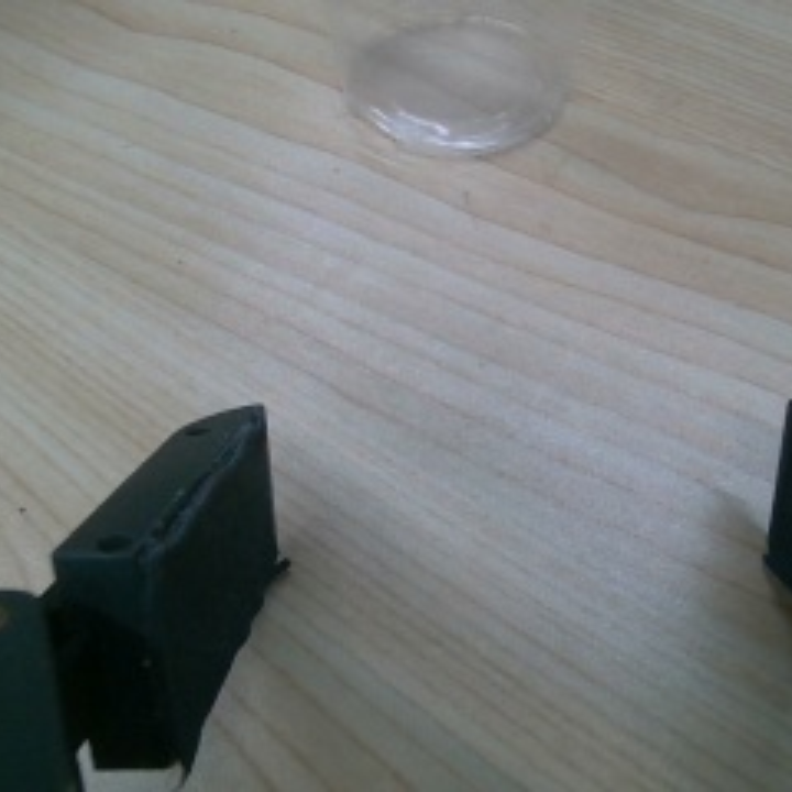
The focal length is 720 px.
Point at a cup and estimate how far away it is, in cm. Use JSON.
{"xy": [453, 64], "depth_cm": 14.4}
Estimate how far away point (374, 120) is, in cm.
14.9
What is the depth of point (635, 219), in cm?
13.5
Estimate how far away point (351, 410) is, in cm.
11.5
